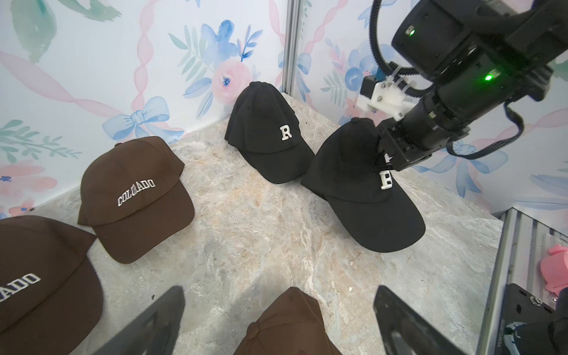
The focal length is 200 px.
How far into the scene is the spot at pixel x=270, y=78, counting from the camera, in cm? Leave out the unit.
71.2
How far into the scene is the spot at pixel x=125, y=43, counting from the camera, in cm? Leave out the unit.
38.9
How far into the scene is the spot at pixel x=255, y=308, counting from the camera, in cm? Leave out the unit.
31.8
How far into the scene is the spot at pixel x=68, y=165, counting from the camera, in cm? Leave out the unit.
42.0
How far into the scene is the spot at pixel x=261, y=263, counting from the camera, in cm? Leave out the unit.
36.0
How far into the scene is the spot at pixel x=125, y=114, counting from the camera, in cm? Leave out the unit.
44.9
